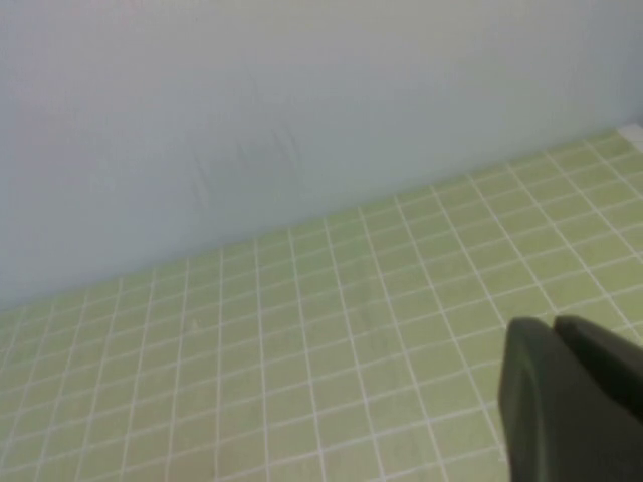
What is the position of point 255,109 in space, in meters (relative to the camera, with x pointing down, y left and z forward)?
(-0.163, 0.072, 0.688)

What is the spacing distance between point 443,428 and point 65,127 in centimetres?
51.0

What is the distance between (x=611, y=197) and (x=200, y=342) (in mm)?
486

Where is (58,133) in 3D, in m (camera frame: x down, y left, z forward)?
(-0.135, 0.291, 0.687)

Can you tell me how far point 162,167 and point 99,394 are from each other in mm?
269

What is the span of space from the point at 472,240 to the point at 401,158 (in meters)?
0.137

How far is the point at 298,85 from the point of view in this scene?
674 millimetres

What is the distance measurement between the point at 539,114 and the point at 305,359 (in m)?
0.401

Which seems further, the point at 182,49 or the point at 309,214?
the point at 309,214

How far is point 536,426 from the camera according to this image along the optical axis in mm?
98

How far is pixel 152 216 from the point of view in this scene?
0.771m

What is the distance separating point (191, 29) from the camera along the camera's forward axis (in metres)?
0.624

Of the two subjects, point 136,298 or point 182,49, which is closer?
point 182,49

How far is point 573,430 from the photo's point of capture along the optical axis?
0.182 ft

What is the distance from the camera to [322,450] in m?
0.545

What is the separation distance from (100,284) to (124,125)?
260mm

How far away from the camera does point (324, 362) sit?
0.623m

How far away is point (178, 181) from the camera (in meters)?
0.741

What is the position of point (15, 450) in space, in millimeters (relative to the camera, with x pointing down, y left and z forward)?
(209, 323, 654)

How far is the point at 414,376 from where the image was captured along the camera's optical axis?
57.5 cm
